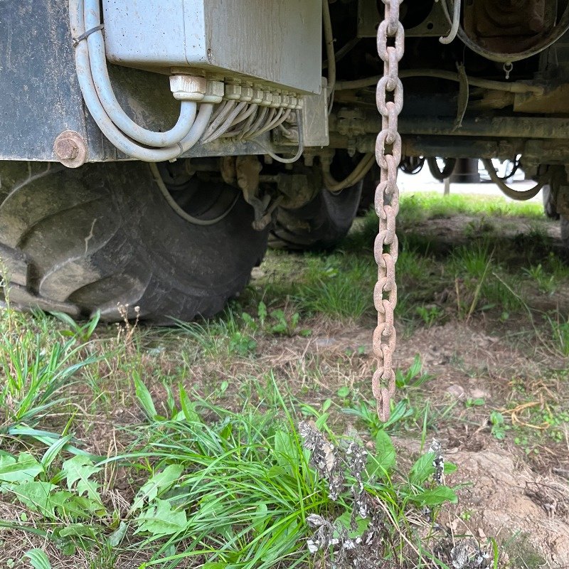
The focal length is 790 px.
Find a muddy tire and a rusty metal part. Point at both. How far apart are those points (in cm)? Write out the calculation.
Muddy tire: at (319, 215), depth ≈ 338.2 cm
Rusty metal part: at (548, 129), depth ≈ 218.5 cm
Difference in the image plane ≈ 73.0 cm
Depth difference = 338.2 - 218.5 = 119.7 cm
Total distance = √(difference in the image plane² + depth difference²) = √(73.0² + 119.7²) = 140.2 cm
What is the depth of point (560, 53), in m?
2.149
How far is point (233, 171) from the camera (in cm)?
244.4
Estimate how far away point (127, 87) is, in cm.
151.2
